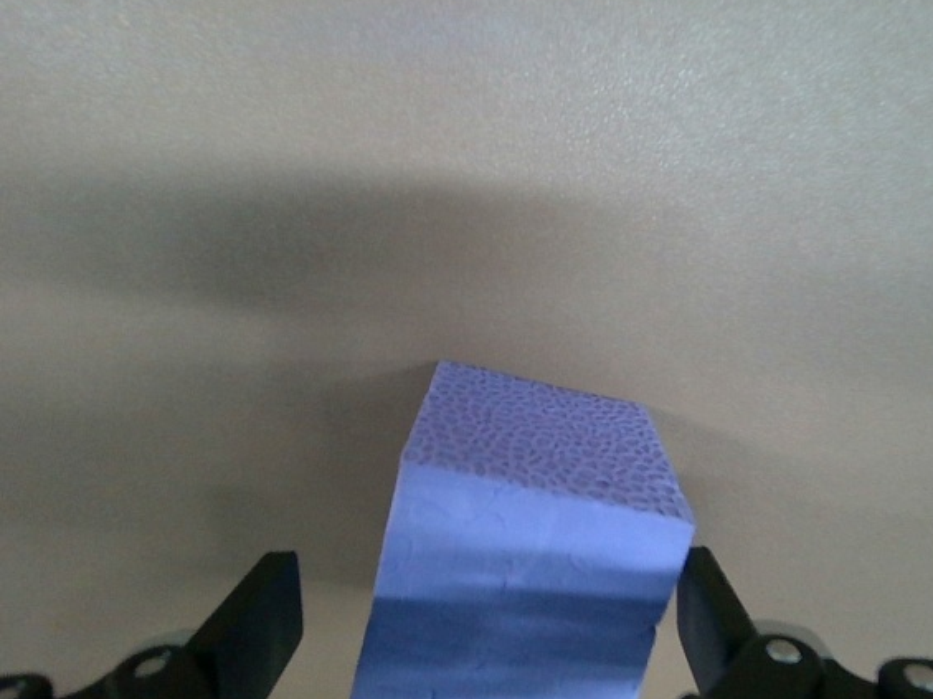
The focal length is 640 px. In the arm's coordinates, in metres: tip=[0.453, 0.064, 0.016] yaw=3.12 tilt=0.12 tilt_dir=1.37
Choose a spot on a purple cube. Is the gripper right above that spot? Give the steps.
Purple cube: pixel (529, 570)
Going straight down, the gripper lands at: (490, 557)
Error right in the picture ≈ 0.011 m
Error up in the picture ≈ 0.022 m (measured parallel to the ground, though from here the point appears below the landing spot)
Picture right, in the arm's axes = (cos(yaw), sin(yaw)) = (cos(3.12), sin(3.12)) = (-1.000, 0.022)
Picture up, in the arm's axes = (-sin(yaw), cos(yaw)) = (-0.022, -1.000)
Move = error right * picture right + error up * picture up = 0.011 * (-1.000, 0.022) + 0.022 * (-0.022, -1.000) = (-0.011, -0.022) m
New position = tip + move = (0.453, 0.064) + (-0.011, -0.022) = (0.442, 0.042) m
Distance to move = sqrt((-0.011)^2 + (-0.022)^2) = 0.025 m
Lined up (within 0.02 m)? 0.025 >= 0.02, so no
